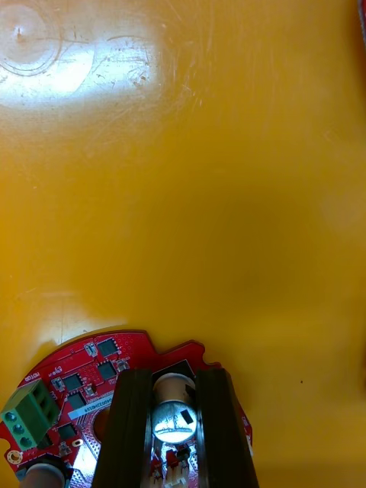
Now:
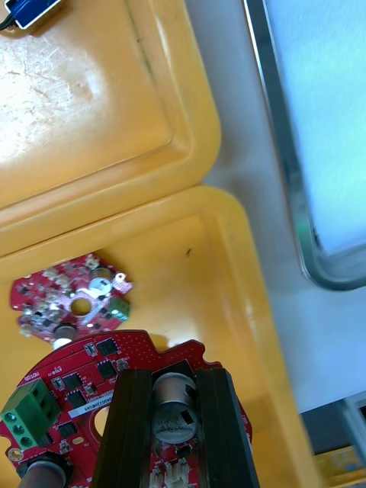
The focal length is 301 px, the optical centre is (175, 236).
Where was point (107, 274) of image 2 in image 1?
out of view
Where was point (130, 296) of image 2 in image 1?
out of view
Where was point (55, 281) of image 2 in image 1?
out of view
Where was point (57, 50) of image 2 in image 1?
out of view
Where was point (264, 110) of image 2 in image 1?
out of view
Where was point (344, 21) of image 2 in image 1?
out of view
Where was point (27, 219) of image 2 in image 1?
out of view
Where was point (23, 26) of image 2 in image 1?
out of view
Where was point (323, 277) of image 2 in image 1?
out of view
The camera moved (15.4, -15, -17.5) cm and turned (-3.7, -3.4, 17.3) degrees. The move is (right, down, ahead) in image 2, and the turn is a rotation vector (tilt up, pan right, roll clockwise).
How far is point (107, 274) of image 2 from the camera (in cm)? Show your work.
Same point in image 1: out of view, so can't triangulate
Estimated depth ≈ 22.4 cm
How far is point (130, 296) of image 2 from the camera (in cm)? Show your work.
Same point in image 1: out of view, so can't triangulate
Estimated depth ≈ 25.0 cm
